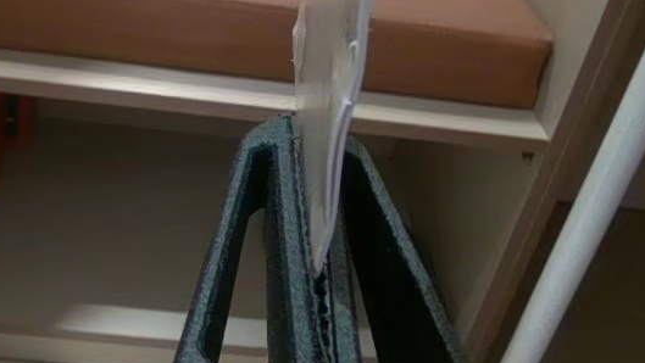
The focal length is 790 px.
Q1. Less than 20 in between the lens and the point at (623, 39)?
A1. No.

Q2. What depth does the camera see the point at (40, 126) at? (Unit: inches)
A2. 49.9 in.

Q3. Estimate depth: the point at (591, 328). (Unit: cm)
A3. 128.3 cm.

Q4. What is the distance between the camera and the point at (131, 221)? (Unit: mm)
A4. 1157 mm.

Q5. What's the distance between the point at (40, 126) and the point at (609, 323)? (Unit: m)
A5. 0.962 m.

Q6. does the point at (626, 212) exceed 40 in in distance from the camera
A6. Yes.

